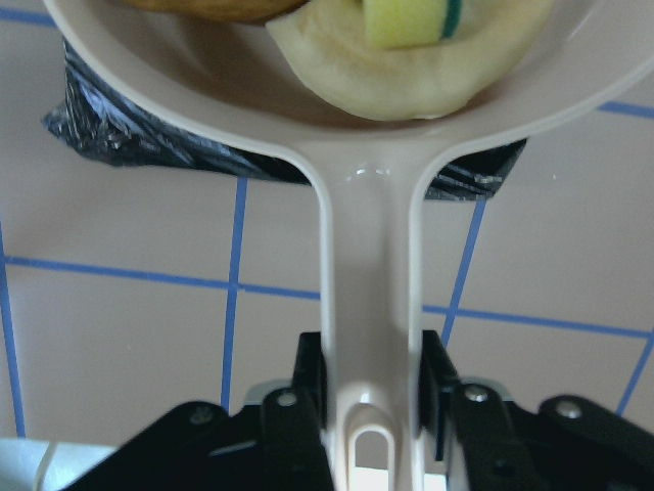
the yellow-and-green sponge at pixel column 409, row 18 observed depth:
178 mm
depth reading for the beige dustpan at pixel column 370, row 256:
158 mm
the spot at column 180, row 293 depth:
483 mm
